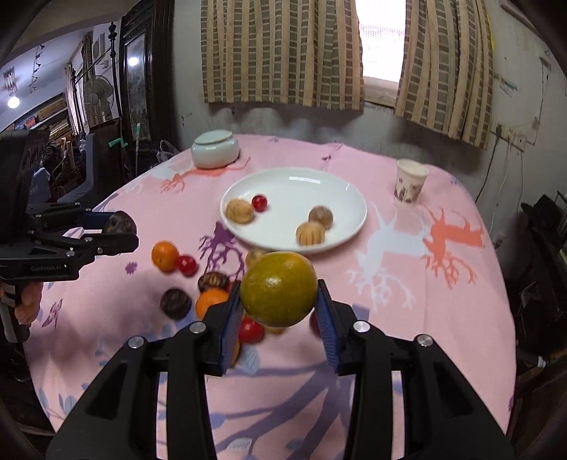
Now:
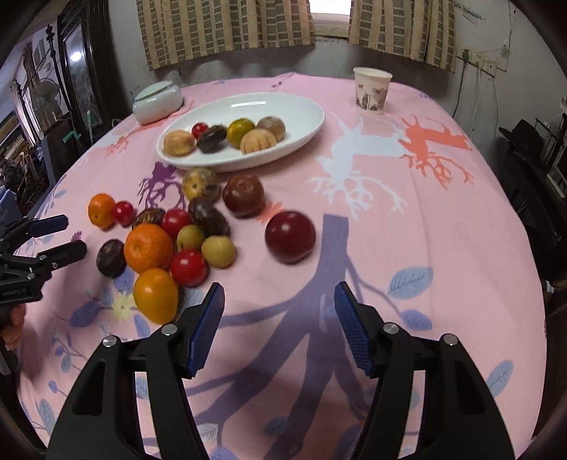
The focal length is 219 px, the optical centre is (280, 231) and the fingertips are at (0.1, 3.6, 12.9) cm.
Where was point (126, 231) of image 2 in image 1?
[189, 282]
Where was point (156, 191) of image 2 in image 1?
[218, 253]
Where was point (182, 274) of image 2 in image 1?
[244, 335]
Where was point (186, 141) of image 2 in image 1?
[248, 211]
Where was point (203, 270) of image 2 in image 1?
[260, 334]
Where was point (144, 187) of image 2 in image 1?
[205, 244]
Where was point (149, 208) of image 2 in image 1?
[213, 270]
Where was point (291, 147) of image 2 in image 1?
[337, 243]
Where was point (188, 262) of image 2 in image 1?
[250, 328]
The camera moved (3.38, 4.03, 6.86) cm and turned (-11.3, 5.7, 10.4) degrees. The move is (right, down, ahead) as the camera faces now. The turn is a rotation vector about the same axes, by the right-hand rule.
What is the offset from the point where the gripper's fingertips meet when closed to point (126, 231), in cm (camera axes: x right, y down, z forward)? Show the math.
Same point in image 1: (189, 282)
Lens distortion: too large to triangulate
Depth by eye ~ 21.3 cm
Right of the camera ~ -18.4 cm
Down from the camera ~ 0.0 cm
Offset = (right, down, depth) - fingertips = (-18.4, 0.0, 21.3) - (0.1, 3.6, 12.9) = (-18.5, -3.6, 8.4) cm
If I closed now, would that point be between the fingertips? no
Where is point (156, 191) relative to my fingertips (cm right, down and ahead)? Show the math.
Same point in image 1: (218, 253)
Lens distortion: too large to triangulate
Depth by eye ~ 24.0 cm
Right of the camera ~ -15.6 cm
Down from the camera ~ -4.9 cm
Offset = (right, down, depth) - fingertips = (-15.6, -4.9, 24.0) - (0.1, 3.6, 12.9) = (-15.7, -8.5, 11.1) cm
If I closed now, would that point be between the fingertips? no
